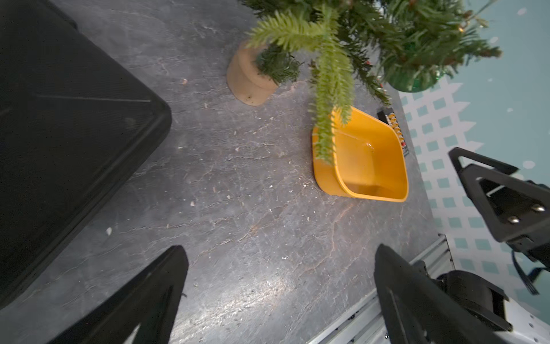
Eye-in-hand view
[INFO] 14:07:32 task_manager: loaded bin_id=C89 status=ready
If I'm looking through this camera, how far away is the point near [75, 134]? In mm, please. Format: JSON
Answer:
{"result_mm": 142}
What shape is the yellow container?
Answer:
It is roughly rectangular with rounded corners and an open top.
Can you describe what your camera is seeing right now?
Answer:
I see a dark grey surface with faint marbling, holding a yellow container, a small tan pot and green artificial-looking foliage, with a large black object on the left and my dark gripper fingers at the bottom.
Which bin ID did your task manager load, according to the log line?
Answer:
The log line gives the bin ID as C89.
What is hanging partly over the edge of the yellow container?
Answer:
A green, needle-leaved sprig hangs partly over the edge of the yellow container.
The point near [75, 134] sideways from the fingers: how far? In mm, please. Format: JSON Use signs: + is right.
Answer:
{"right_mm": -150}
